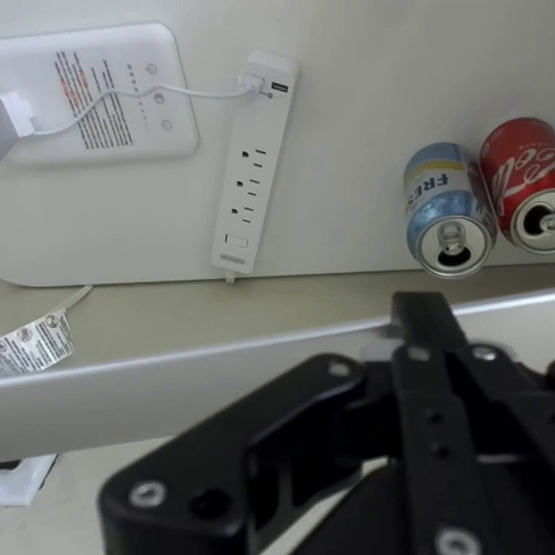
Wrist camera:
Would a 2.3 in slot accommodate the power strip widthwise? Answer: Yes.
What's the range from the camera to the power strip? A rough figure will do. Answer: Around 19 in.
